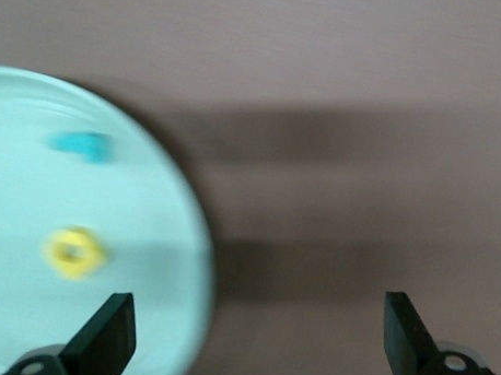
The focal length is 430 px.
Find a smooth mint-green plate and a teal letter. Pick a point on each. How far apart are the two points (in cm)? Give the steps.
Smooth mint-green plate: pixel (1, 203), depth ≈ 22.4 cm
Teal letter: pixel (82, 144), depth ≈ 21.4 cm
Offset in the image plane ≈ 5.8 cm
Depth offset = 22.4 - 21.4 = 1.0 cm
Distance = sqrt(offset in the image plane^2 + depth offset^2) = sqrt(5.8^2 + 1.0^2) = 5.9 cm
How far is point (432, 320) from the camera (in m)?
0.236
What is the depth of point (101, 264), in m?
0.228
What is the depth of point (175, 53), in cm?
21.6
